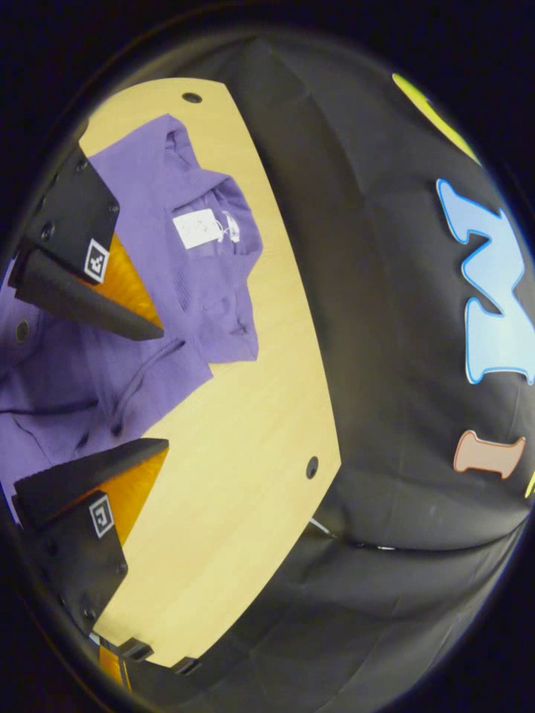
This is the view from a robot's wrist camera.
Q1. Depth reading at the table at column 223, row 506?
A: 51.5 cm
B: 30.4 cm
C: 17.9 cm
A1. B

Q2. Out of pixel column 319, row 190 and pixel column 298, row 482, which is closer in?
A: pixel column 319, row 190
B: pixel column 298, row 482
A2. A

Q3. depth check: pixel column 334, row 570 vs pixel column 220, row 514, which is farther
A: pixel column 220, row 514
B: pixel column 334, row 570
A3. B

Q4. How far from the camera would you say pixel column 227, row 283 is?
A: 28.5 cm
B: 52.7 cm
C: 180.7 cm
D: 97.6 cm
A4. A

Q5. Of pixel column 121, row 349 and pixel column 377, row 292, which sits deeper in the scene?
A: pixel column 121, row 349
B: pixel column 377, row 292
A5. B

